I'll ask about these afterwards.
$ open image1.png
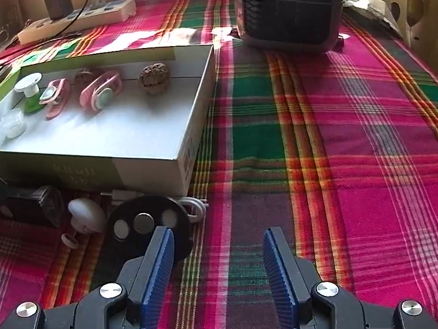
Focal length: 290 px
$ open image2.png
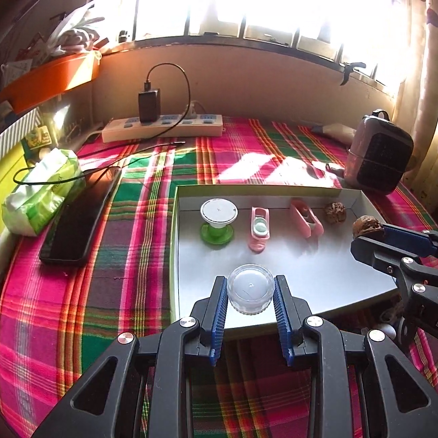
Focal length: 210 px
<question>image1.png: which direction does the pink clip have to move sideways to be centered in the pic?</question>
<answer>right</answer>
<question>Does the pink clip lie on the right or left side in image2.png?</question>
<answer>right</answer>
